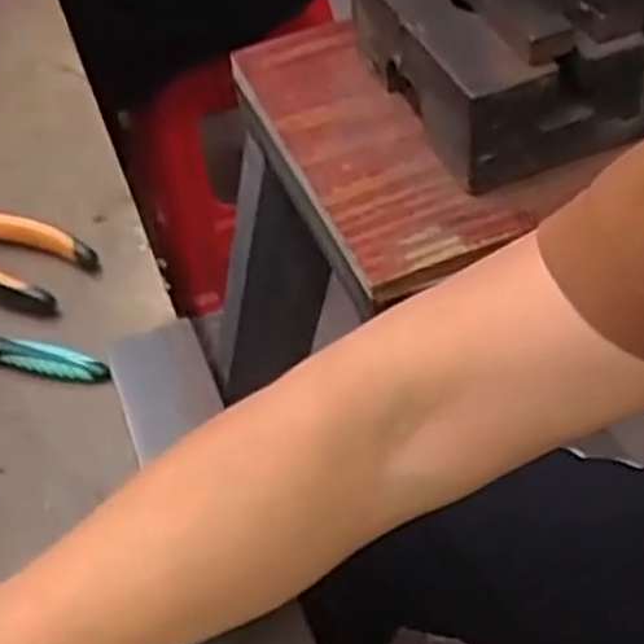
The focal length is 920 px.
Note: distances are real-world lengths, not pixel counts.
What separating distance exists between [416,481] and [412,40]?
38.0 cm

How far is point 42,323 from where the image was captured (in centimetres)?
52.9

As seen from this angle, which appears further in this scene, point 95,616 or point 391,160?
point 391,160

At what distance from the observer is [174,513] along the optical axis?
0.329 m

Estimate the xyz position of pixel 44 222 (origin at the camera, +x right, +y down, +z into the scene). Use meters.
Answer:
(-0.171, -0.061, 0.573)

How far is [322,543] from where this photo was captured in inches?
13.86

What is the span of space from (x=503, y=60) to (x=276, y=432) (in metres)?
0.345

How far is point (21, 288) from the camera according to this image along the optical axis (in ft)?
1.748

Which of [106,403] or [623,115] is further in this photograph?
[623,115]

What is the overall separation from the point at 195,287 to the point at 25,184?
87.9 centimetres

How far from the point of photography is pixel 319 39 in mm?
764

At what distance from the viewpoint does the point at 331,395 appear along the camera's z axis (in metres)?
0.342

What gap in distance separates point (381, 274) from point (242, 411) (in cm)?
24.9

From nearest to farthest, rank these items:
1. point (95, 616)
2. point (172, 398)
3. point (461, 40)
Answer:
1. point (95, 616)
2. point (172, 398)
3. point (461, 40)

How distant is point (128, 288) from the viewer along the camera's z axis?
54.4 centimetres

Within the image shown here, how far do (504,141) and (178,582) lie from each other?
1.258 feet

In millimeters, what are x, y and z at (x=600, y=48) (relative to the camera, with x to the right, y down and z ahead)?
(178, -175, 584)

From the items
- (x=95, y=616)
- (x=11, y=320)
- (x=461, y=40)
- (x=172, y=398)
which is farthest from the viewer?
(x=461, y=40)

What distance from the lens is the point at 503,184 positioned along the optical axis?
2.045ft

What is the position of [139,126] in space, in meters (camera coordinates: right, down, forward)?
(-0.330, -0.354, 1.680)

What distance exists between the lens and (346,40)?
0.758m

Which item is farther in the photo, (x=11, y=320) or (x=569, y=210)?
(x=11, y=320)

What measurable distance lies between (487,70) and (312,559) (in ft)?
1.151
